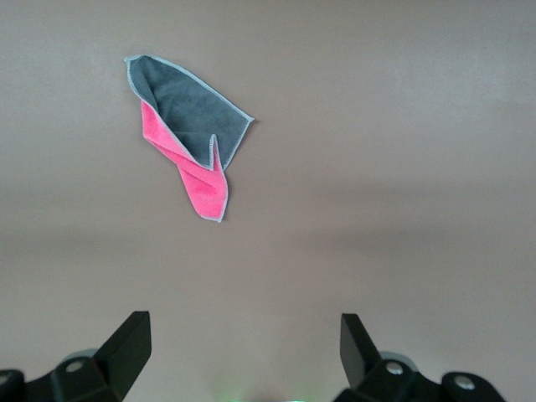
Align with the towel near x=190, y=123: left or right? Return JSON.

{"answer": "left"}

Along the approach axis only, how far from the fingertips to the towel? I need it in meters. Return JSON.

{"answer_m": 0.394}

